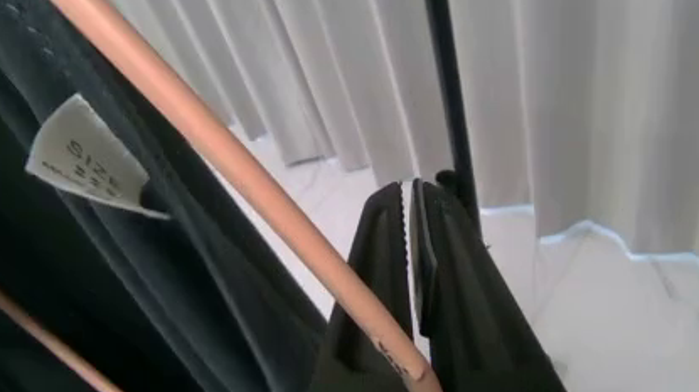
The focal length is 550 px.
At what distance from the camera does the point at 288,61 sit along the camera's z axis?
5.562 feet

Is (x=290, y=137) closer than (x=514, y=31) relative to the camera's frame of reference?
No

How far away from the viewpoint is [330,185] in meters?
1.875

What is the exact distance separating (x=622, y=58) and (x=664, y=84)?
10.0 centimetres

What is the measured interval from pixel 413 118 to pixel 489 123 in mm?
216

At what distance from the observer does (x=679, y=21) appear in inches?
36.90

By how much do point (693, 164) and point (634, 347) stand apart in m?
0.428

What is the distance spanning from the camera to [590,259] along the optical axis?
1392 mm

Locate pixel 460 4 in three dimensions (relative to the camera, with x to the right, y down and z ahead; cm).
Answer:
(24.2, -41.5, 117.8)

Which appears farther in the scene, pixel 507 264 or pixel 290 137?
pixel 290 137

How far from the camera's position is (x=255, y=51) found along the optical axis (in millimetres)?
1732

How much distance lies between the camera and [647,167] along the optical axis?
3.868 feet

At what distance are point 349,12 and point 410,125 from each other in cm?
34.7

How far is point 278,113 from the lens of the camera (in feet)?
6.189

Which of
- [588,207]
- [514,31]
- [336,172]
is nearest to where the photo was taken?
[514,31]

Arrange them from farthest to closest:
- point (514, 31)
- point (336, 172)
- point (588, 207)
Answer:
1. point (336, 172)
2. point (588, 207)
3. point (514, 31)

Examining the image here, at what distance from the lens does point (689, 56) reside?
97.0 cm

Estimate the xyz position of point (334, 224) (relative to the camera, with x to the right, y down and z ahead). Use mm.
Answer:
(-47, 92, 1722)

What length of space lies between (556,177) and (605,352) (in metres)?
0.439

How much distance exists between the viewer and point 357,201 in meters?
1.767

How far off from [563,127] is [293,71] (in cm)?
85.3

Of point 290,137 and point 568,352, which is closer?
point 568,352

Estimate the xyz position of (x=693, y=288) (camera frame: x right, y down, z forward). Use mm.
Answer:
(820, 221, 1250)
